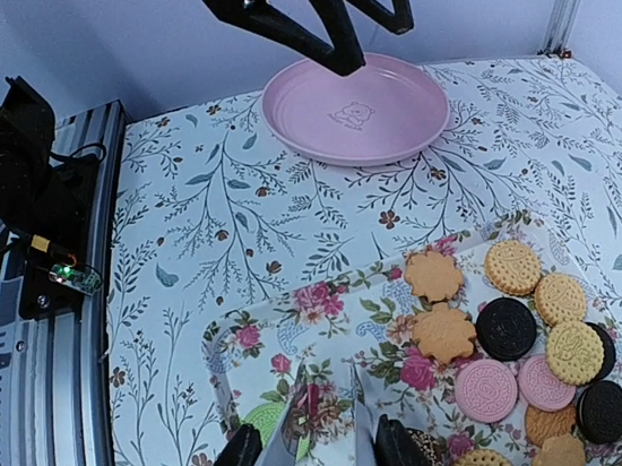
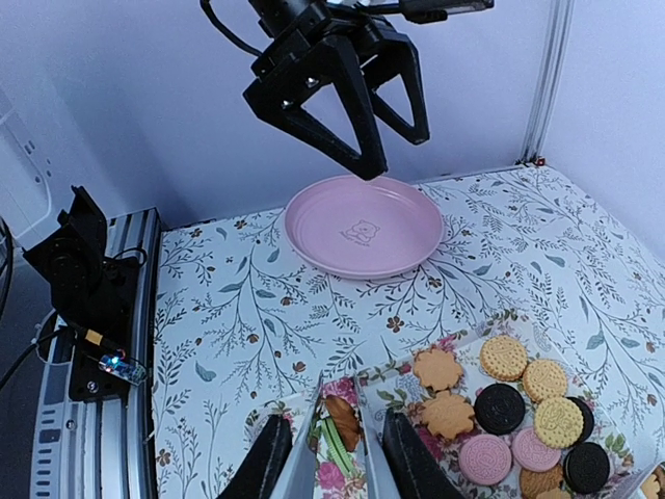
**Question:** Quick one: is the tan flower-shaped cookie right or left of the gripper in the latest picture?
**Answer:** right

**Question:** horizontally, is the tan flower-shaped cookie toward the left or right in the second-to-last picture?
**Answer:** right

